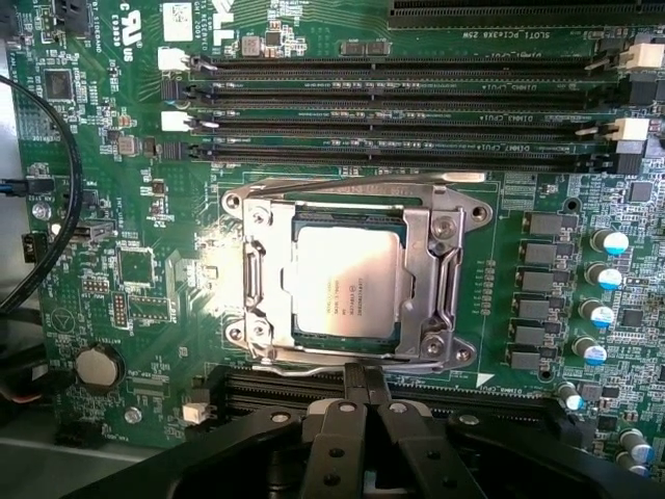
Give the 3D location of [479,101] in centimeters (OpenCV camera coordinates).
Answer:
(5.1, -5.2, 14.0)

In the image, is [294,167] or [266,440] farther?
[294,167]

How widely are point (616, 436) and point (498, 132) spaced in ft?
0.42

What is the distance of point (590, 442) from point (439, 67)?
0.504ft

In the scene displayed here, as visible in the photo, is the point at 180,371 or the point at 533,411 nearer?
the point at 533,411

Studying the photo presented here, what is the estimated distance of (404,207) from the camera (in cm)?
14.8

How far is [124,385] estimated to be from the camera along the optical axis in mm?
190

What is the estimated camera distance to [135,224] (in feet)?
0.56

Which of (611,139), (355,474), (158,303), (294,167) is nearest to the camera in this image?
(355,474)

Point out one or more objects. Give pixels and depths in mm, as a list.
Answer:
- cpu (347, 281): 155 mm

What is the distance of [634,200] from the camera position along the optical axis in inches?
5.53

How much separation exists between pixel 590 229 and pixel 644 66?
54mm

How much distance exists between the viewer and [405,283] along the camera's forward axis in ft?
0.50

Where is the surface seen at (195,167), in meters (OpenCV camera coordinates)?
(-0.054, -0.034, 0.163)

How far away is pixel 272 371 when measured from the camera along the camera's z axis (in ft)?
0.57

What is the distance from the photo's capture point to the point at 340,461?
0.08 metres

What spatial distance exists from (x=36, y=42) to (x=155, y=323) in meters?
0.12

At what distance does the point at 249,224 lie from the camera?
15.9cm
